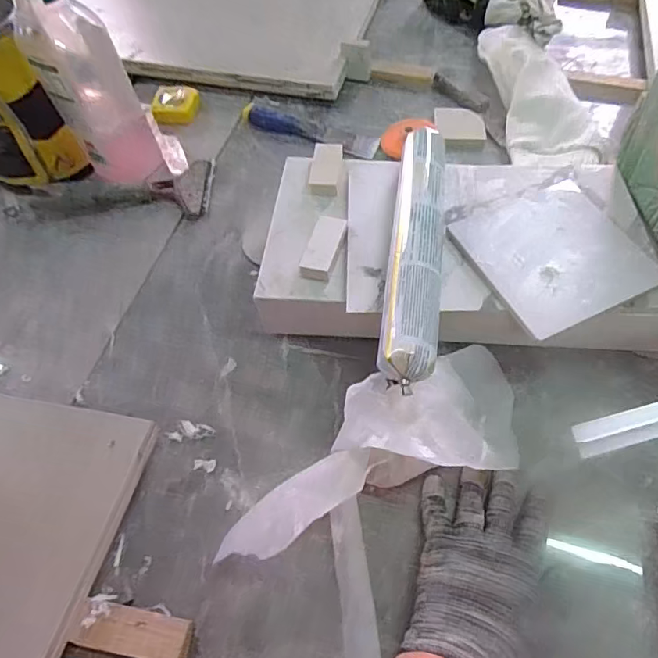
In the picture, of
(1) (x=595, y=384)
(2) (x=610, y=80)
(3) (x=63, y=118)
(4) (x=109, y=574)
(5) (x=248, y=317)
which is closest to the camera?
(4) (x=109, y=574)

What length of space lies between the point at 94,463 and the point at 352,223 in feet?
1.027

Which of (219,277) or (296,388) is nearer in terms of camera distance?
(296,388)

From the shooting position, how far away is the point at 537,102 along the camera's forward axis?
0.620 metres

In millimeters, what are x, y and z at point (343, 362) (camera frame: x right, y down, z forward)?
(17, 35, 490)

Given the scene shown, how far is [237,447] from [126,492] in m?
0.094

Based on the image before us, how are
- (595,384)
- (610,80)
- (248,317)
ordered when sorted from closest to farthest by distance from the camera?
(595,384) < (248,317) < (610,80)

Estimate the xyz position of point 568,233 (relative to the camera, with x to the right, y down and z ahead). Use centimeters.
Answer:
(23.4, -9.3, 44.7)

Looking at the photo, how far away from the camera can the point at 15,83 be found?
574 millimetres

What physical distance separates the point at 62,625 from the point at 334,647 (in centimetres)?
19.3

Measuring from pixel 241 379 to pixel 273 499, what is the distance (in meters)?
0.147

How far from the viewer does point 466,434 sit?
1.246ft

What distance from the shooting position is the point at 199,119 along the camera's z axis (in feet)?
2.375

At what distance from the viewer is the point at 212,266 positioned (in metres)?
0.568

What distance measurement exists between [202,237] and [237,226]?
4.2 centimetres

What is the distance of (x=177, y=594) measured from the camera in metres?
0.387

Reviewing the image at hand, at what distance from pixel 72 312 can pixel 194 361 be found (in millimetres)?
155

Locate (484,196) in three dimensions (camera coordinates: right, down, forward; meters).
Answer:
(0.165, -0.139, 0.497)

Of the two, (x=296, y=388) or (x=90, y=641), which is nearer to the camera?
(x=90, y=641)

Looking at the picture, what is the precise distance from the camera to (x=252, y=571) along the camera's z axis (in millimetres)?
391

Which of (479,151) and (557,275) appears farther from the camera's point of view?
(479,151)

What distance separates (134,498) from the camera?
0.432 metres

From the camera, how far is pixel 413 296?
38.6 cm
